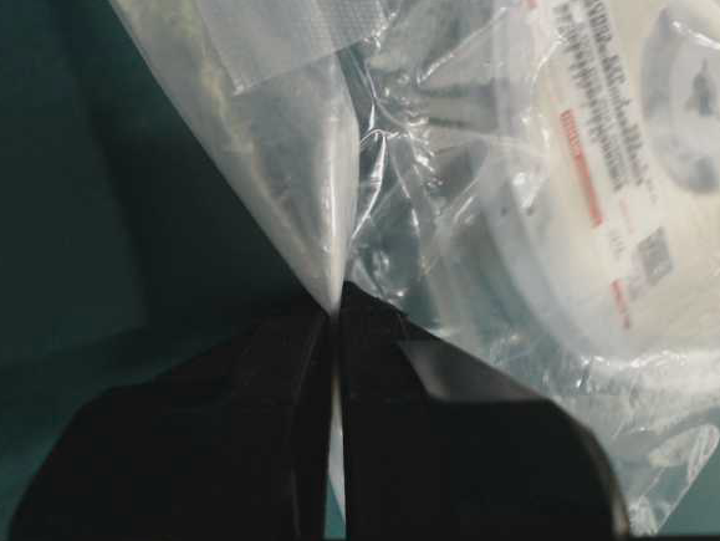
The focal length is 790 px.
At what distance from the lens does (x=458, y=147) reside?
17.1 cm

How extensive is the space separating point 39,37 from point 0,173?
0.064 ft

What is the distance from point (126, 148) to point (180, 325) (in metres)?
0.03

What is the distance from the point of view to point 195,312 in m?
0.13

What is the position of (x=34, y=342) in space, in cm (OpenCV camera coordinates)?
(-4.7, 1.0, 11.4)

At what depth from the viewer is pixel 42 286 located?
0.11 meters

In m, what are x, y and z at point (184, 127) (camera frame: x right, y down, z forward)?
(-0.032, -0.026, 0.146)

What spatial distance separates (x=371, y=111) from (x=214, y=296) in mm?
57

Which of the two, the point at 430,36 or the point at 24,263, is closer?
the point at 24,263

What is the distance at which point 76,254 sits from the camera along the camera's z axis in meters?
0.12

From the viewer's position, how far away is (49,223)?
113 millimetres

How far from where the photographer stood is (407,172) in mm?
167

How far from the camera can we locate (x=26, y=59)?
109 millimetres

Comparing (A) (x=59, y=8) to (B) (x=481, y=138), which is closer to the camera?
(A) (x=59, y=8)

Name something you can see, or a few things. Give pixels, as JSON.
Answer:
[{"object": "film", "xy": [296, 139]}]

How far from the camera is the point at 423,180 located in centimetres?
16.8
